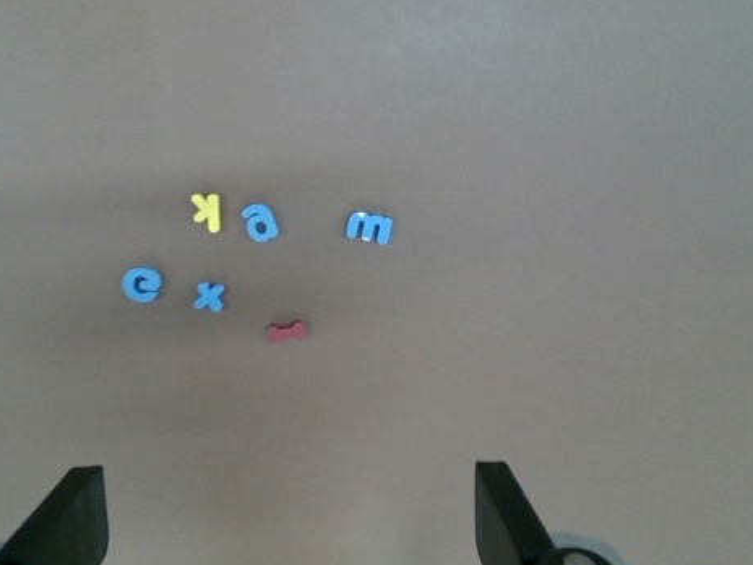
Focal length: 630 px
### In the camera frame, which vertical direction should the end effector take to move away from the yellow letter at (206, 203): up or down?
Down

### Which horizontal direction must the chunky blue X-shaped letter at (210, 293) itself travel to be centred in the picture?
Right

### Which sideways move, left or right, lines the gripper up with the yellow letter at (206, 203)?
Left

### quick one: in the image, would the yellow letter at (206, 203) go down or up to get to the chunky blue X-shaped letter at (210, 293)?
Down

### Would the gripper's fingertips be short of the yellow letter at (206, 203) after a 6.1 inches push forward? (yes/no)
Yes

